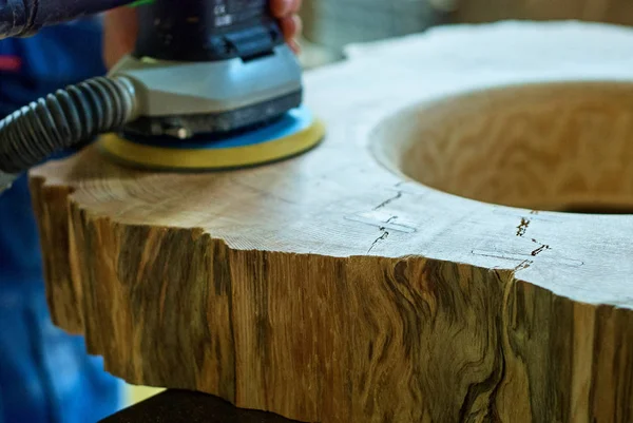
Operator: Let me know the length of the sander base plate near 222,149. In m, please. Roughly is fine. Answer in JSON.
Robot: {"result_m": 0.15}
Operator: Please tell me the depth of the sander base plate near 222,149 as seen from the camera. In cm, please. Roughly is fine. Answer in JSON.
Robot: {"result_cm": 83}
